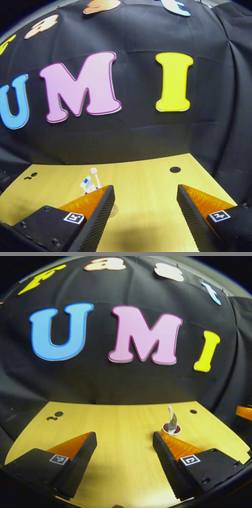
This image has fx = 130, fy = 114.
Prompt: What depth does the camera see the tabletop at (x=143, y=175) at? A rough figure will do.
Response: It's about 0.53 m away.

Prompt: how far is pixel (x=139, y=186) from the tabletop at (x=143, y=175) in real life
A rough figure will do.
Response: roughly 0.08 m

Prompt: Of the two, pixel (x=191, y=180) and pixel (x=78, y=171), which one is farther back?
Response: Looks like pixel (x=78, y=171).

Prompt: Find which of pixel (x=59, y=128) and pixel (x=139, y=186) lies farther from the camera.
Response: Pixel (x=59, y=128) is farther.

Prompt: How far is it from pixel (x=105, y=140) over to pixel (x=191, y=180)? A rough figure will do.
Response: Best guess: 0.44 m.

